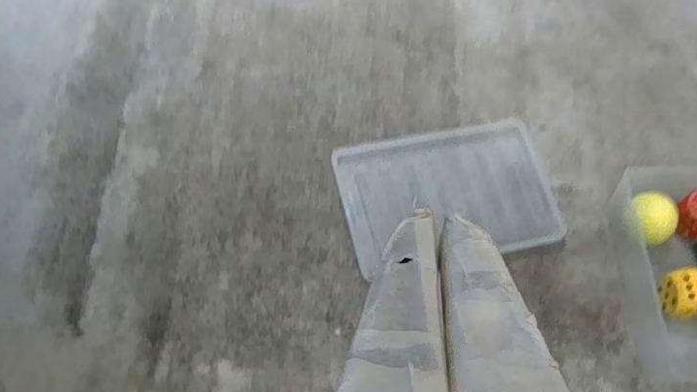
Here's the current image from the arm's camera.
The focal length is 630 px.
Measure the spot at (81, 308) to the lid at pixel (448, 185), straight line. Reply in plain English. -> Just about 470 mm.
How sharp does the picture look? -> The picture is rather soft and blurry.
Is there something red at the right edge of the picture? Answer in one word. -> Yes
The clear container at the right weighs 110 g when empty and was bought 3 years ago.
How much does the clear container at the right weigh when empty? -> 110 g
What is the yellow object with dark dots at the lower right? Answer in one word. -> Die
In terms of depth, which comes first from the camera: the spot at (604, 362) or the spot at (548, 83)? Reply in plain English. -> The spot at (604, 362) is closer.
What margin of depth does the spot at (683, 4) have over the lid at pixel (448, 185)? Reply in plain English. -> It's 181 mm deeper.
